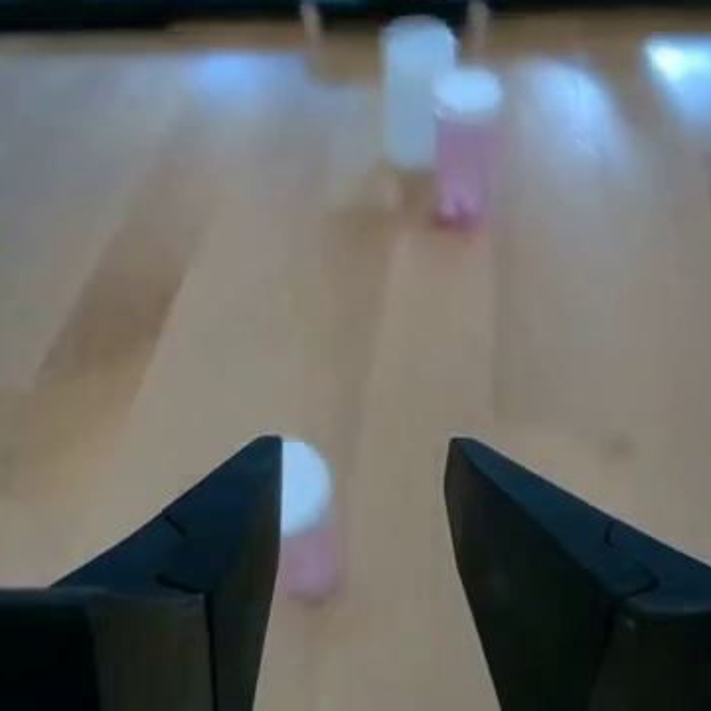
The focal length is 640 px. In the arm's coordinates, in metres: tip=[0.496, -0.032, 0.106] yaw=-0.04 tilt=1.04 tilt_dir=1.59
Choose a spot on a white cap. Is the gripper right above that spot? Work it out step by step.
White cap: at (303, 508)
Going straight down, the gripper lands at: (378, 651)
Offset right in the picture ≈ -0.017 m
Offset up in the picture ≈ 0.017 m
Picture right, in the arm's axes = (cos(yaw), sin(yaw)) = (cos(-0.04), sin(-0.04)) = (0.999, -0.040)
Picture up, in the arm's axes = (-sin(yaw), cos(yaw)) = (0.040, 0.999)
Move = offset right * picture right + offset up * picture up = -0.017 * (0.999, -0.040) + 0.017 * (0.040, 0.999) = (-0.016, 0.018) m
Goal = tip + move = (0.496, -0.032) + (-0.016, 0.018) = (0.480, -0.014) m
Length of the move = sqrt((-0.016)^2 + 0.018^2) = 0.024 m
Lined up (within 0.02 m)? 0.024 >= 0.02, so no
